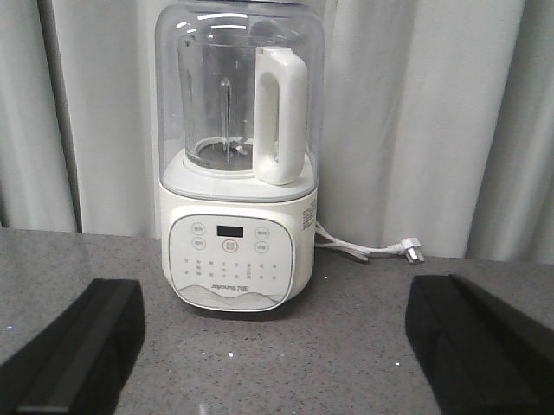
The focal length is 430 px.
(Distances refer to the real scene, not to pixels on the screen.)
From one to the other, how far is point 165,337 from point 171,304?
0.197 feet

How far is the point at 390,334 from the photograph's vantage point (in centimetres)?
53.9

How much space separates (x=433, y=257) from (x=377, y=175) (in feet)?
0.550

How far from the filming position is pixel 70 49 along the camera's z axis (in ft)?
1.973

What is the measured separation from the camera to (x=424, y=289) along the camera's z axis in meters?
0.101

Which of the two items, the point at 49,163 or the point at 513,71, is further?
the point at 49,163

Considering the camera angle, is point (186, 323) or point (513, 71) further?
point (513, 71)

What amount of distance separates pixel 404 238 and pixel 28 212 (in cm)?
63.1

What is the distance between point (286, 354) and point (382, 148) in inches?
13.16

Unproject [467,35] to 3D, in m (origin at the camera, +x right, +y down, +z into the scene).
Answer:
(0.256, -0.215, 0.582)

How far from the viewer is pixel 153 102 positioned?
2.087ft

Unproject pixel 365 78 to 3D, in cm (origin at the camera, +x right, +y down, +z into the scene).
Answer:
(12.5, -16.5, 60.9)

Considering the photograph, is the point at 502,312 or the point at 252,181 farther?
the point at 252,181

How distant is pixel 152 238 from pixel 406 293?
41.7cm

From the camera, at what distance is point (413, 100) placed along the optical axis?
631mm

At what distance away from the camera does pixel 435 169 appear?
0.657m

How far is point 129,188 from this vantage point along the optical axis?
2.295 ft

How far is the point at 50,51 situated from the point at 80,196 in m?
0.225

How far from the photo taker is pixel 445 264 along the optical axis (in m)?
0.688

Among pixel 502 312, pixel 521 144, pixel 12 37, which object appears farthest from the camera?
pixel 521 144

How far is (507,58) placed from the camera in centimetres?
58.1

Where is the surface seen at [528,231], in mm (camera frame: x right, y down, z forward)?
(404, 60, 698)

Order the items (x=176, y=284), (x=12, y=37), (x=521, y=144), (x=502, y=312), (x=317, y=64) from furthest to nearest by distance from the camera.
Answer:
(x=521, y=144) > (x=12, y=37) > (x=176, y=284) > (x=317, y=64) > (x=502, y=312)
